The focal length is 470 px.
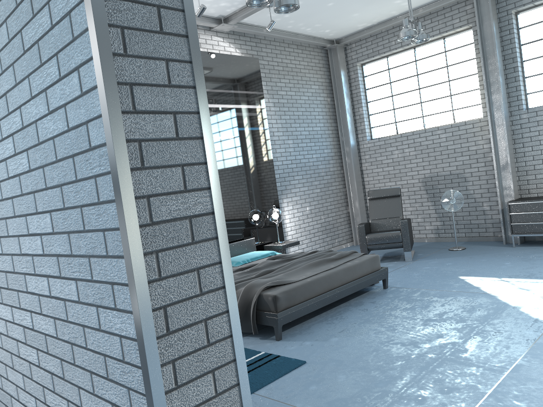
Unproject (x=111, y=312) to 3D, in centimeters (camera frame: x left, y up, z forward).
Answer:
(43, -30, 128)

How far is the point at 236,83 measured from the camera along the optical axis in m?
7.29

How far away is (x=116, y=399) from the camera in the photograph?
4.36 feet

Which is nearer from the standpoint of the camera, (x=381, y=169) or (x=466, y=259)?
(x=466, y=259)

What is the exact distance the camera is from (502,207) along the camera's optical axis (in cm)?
728

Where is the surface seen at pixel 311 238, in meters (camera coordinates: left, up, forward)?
(-0.71, -0.63, 8.50)

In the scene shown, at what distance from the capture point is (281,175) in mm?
8078

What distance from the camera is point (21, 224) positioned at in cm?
171

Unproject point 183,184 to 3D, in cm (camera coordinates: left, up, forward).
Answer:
(24, 5, 128)

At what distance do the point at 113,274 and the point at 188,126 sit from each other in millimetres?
449

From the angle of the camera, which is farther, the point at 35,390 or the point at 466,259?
the point at 466,259

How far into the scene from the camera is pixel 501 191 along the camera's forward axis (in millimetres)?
7283

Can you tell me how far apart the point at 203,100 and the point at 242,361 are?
2.51 ft

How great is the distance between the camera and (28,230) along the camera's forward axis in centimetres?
167

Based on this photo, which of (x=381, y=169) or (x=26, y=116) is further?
(x=381, y=169)

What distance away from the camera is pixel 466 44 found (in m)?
7.75

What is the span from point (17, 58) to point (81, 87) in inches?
18.7

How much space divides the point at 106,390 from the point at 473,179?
7524 mm

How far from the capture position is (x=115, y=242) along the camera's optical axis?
121cm

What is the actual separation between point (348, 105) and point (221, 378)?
27.1ft

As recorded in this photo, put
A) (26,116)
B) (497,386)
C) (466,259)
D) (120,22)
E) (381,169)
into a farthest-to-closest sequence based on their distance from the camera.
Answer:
(381,169), (466,259), (497,386), (26,116), (120,22)

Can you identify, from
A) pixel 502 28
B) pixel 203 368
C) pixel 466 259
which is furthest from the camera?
pixel 502 28

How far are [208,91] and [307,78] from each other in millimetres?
2546
